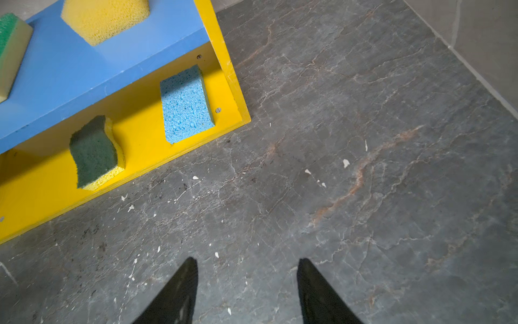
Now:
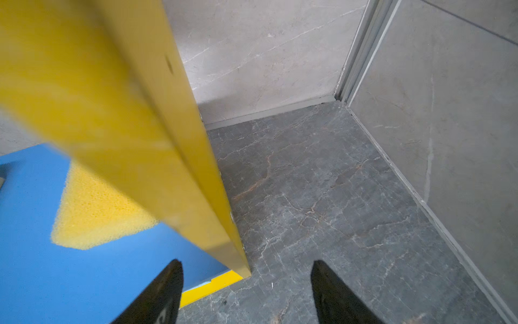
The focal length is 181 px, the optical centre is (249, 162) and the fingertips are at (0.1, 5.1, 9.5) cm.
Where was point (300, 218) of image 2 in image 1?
[300, 71]
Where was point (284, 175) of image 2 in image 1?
[285, 38]
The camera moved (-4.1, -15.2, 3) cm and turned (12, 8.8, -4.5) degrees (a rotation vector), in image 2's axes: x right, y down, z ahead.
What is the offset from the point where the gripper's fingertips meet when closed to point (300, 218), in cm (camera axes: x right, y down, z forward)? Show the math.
Same point in image 1: (300, 71)
Lens distortion: small, but non-square pixels can throw off triangulation
Depth ~ 29.2 cm
Right of the camera ~ 8.3 cm
Down from the camera ~ 8.5 cm
From the fingertips = (right, down, depth) - fingertips = (8.3, 8.5, 29.2) - (0.1, 5.1, 9.5) = (8.2, 3.4, 19.7) cm
If I closed now, would that point be between the fingertips? no
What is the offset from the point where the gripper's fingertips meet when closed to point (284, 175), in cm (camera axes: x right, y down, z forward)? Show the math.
Same point in image 1: (285, 38)
Lens distortion: small, but non-square pixels can throw off triangulation
Depth ~ 33.3 cm
Right of the camera ~ 6.4 cm
Down from the camera ~ 2.2 cm
From the fingertips = (right, down, depth) - fingertips = (6.4, 2.2, 33.3) - (0.1, 5.1, 9.5) = (6.3, -2.9, 23.8) cm
If I closed now, would that point be between the fingertips? no
